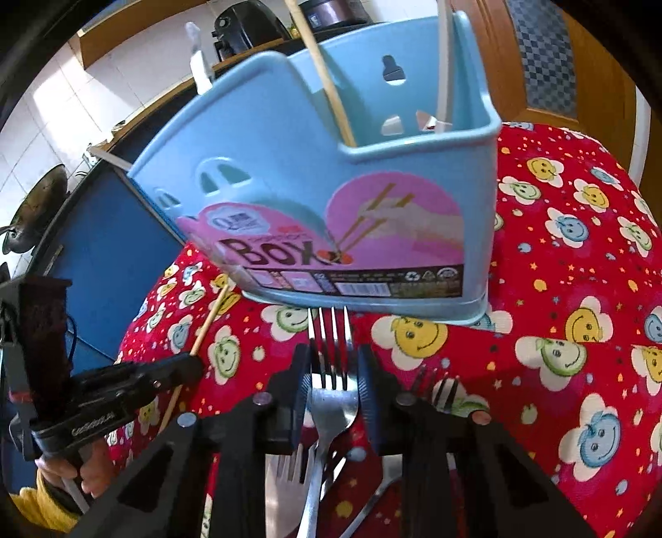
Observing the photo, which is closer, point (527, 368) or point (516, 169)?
point (527, 368)

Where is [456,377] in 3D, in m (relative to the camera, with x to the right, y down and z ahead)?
(0.055, 0.039, 0.096)

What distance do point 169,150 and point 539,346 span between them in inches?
7.03

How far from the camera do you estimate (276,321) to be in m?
0.151

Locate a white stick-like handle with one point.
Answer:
(445, 70)

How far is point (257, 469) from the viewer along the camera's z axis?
5.3 cm

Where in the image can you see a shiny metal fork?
(331, 352)

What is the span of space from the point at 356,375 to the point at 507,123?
29.7 centimetres

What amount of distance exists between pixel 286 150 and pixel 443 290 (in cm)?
8.4

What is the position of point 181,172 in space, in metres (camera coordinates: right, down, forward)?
(-0.065, -0.050, 0.087)

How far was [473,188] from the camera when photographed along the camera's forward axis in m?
0.062

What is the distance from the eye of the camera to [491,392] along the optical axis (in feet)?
0.280

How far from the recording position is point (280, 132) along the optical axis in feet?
0.200

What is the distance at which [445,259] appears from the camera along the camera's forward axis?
8.9 cm

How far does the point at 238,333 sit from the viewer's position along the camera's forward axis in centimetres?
15.9

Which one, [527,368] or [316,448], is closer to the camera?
[527,368]

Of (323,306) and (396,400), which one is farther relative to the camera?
(323,306)

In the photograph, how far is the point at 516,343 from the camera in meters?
0.089

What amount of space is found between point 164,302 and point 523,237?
349 mm
